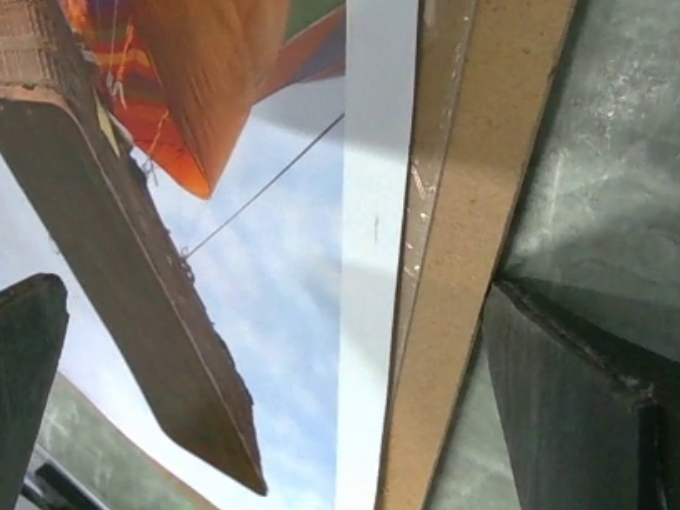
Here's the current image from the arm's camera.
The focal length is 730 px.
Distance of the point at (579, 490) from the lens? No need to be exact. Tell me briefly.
About 10 centimeters.
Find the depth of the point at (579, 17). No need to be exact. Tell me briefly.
Around 11 centimeters.
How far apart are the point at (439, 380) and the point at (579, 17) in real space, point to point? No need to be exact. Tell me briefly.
Around 9 centimeters, point to point.
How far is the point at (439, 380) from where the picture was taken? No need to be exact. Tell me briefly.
That's 18 centimeters.
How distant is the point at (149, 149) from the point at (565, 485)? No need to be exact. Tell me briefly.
They're about 15 centimeters apart.
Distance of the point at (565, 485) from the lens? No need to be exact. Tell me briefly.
The depth is 11 centimeters.
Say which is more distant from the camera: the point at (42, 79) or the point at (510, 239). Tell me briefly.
That would be the point at (42, 79).
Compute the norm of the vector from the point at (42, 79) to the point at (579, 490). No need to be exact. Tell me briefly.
About 20 centimeters.
